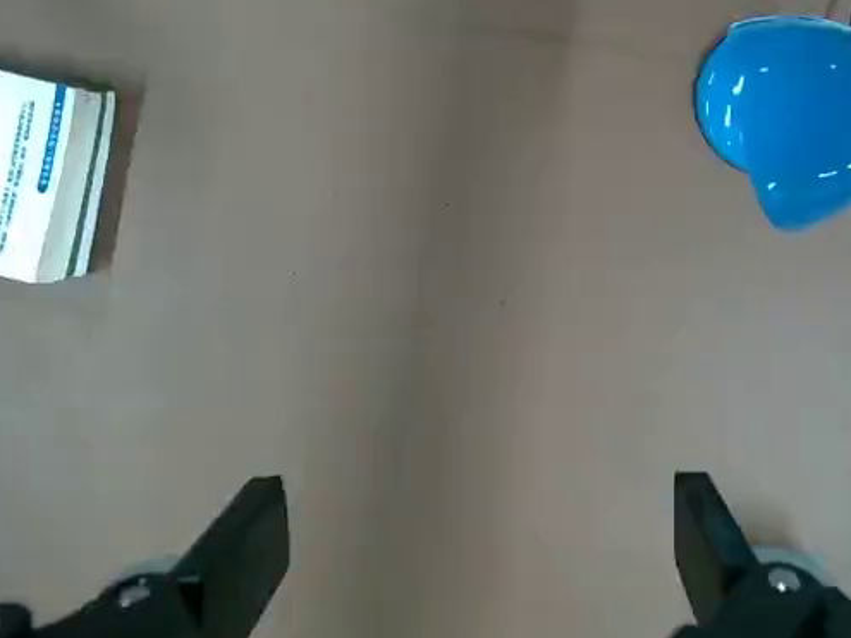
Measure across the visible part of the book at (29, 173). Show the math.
Physical size ≈ 17.0 cm
Edges: (14, 280), (44, 79)
Size in pixels = √((44 - 14)² + (280 - 79)²) = 203 px
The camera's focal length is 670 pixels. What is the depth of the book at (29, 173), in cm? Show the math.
Depth = focal length × physical size / size in pixels = 670 × 17.0 / 203 = 56.1 cm
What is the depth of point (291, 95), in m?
0.60
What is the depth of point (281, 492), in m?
0.14
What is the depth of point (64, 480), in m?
0.62
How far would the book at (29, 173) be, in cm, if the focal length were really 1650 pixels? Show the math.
Depth = focal length × physical size / size in pixels = 1650 × 17.0 / 203 = 138.2 cm
